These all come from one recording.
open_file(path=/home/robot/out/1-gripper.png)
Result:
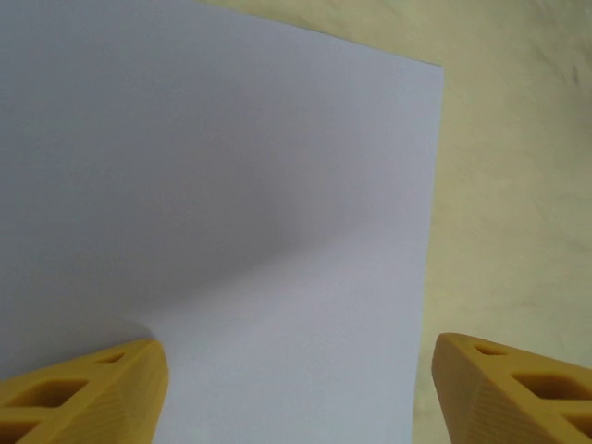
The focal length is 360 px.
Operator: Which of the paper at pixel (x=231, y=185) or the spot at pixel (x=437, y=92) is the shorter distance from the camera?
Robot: The paper at pixel (x=231, y=185) sits closer.
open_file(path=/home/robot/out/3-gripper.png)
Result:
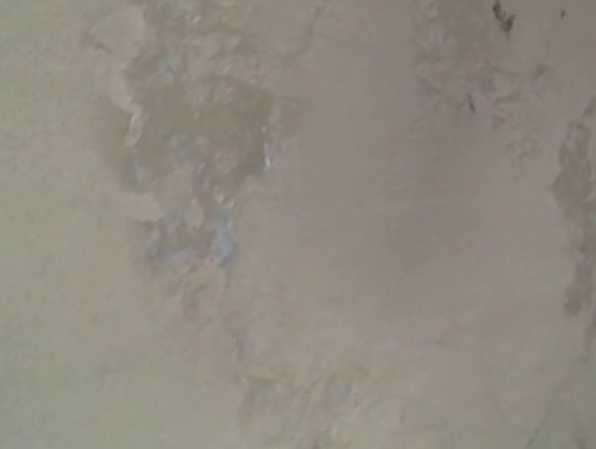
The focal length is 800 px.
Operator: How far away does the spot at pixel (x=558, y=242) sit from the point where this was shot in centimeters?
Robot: About 57.9 cm from the camera.
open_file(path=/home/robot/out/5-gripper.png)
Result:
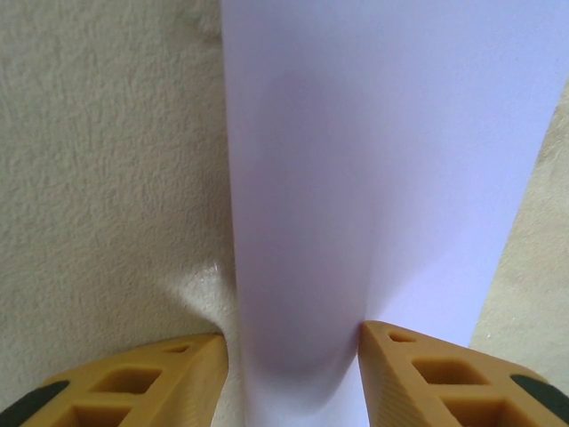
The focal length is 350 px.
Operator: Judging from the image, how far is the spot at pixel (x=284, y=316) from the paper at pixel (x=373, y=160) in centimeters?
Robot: About 4.1 cm.
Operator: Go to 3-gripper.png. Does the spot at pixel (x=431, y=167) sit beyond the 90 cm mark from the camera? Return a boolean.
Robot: False
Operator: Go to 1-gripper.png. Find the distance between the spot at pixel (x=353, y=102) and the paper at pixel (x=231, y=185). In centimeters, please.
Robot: About 5.2 cm.
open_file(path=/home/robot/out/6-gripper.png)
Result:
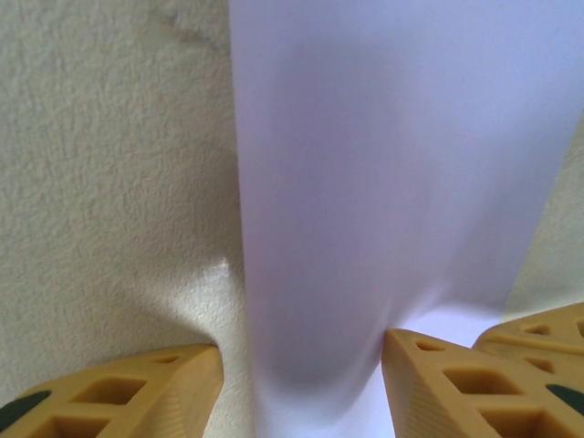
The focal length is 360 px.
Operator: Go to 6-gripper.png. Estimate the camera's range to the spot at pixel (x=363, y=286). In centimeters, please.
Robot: 8.0 cm from the camera.
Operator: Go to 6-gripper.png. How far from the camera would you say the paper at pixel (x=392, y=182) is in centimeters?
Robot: I'd say 6.9 cm.
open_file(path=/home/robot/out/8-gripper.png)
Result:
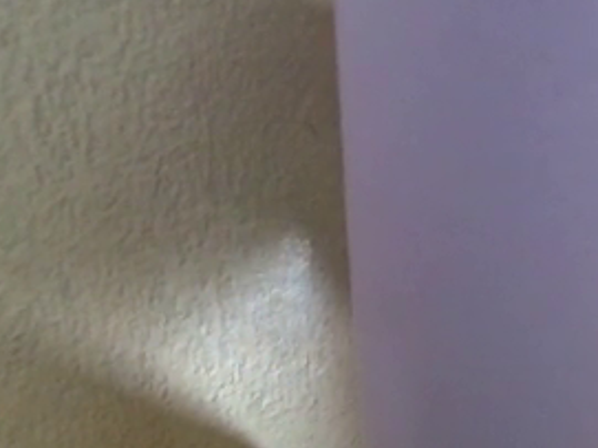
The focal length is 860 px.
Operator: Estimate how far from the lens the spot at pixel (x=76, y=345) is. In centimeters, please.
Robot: I'd say 7.1 cm.
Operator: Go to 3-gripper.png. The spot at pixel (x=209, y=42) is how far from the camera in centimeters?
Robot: I'd say 30.7 cm.
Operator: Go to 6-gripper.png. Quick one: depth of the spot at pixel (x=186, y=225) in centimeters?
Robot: 6.2 cm.
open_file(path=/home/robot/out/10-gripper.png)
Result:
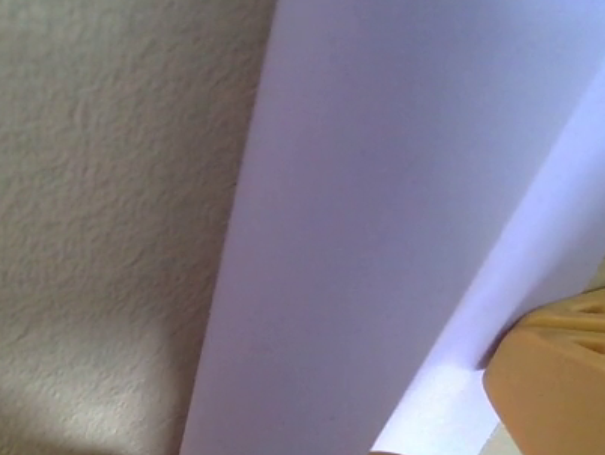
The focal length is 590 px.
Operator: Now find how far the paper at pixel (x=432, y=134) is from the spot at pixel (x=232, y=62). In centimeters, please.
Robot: Close to 1.9 cm.
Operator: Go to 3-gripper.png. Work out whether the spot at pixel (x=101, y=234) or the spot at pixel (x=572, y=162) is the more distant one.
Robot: The spot at pixel (x=572, y=162) is further.
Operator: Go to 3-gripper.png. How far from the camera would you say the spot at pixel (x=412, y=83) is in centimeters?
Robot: I'd estimate 42.1 cm.
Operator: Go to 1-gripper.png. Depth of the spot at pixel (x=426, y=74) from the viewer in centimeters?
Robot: 13.9 cm or so.
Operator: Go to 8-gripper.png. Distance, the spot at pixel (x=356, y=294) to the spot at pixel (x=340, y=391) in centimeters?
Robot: Around 1.1 cm, point to point.
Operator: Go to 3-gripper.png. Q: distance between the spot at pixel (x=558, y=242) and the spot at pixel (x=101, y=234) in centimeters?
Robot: Around 39.8 cm.
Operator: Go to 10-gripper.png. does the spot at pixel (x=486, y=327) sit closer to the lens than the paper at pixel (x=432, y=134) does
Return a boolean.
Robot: False
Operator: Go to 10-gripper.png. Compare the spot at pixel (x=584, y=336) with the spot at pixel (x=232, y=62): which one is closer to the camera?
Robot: The spot at pixel (x=232, y=62) is nearer the lens.
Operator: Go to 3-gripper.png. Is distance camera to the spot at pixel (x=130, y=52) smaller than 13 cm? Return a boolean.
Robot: False
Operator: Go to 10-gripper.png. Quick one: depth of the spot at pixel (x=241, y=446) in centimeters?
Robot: Roughly 7.3 cm.
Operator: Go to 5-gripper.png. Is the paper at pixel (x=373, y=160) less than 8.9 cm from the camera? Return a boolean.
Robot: True
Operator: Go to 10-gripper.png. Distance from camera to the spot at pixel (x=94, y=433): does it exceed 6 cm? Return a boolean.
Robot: True
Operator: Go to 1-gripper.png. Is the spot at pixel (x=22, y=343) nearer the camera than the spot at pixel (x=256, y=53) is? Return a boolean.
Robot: True
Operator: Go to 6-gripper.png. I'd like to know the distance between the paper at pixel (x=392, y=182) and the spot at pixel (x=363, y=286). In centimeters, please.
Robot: Around 2.5 cm, point to point.
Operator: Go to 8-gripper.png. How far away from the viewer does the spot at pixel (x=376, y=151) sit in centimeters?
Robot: Approximately 6.4 cm.
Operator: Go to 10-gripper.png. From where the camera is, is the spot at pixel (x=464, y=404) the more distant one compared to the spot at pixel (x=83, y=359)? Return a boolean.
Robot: True
